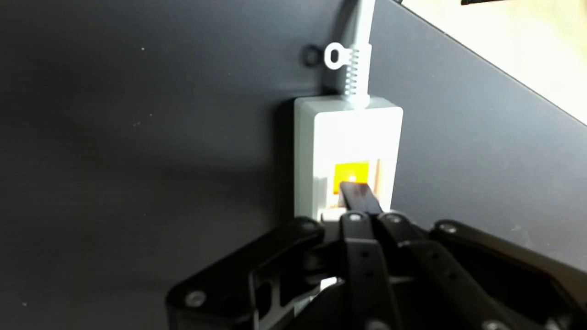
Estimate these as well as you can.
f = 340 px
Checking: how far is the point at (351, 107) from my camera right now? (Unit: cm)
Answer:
17.3 cm from the camera.
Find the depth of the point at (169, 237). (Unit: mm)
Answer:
Approximately 211 mm.
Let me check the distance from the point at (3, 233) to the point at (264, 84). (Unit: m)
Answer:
Looks like 0.163 m.
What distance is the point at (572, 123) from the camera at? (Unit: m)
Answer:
Maybe 0.266 m.
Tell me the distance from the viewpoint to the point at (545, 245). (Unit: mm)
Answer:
About 324 mm.
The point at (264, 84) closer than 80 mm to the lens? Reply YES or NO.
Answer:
NO
